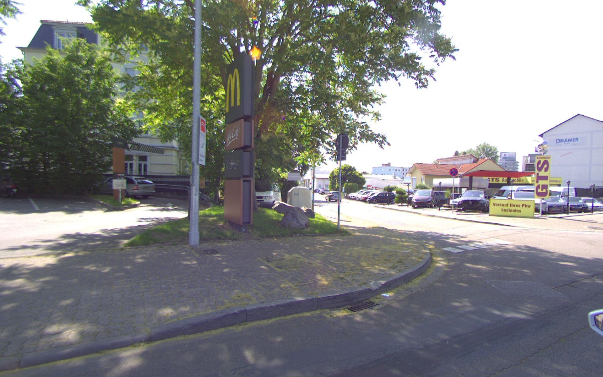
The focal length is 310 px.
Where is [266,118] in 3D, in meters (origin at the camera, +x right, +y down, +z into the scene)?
(-1.25, -2.31, 10.24)

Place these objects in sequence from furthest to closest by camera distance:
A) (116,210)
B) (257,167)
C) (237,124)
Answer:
(257,167) → (116,210) → (237,124)

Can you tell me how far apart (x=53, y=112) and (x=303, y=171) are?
116 feet

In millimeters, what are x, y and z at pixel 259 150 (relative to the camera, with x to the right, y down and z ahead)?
(-1376, -1214, 9655)

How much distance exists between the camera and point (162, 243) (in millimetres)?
6607

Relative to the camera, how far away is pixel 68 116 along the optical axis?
1869cm

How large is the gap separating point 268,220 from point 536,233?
10161mm

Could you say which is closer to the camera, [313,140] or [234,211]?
[234,211]

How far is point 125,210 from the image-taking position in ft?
44.0

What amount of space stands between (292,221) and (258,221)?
1011 mm

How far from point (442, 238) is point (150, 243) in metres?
8.26

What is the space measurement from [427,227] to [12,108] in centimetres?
2195

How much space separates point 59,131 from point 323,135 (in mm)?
15153

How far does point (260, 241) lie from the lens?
24.0 feet

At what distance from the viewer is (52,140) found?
16.4 meters

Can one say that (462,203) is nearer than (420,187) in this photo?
Yes

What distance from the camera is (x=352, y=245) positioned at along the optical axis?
7.34m

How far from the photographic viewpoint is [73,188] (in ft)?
62.3

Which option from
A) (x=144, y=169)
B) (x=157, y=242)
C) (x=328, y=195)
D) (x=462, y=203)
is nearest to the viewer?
(x=157, y=242)

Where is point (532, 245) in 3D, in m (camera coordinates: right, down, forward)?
(6.51, 1.49, 8.82)

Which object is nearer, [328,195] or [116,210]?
[116,210]

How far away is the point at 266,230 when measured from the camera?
819 centimetres

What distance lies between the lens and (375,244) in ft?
24.2
